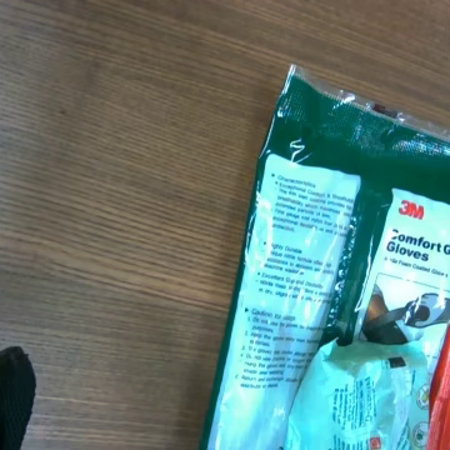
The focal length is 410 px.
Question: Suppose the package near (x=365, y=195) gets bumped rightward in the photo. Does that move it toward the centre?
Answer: no

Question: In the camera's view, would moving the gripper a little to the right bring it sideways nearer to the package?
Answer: yes

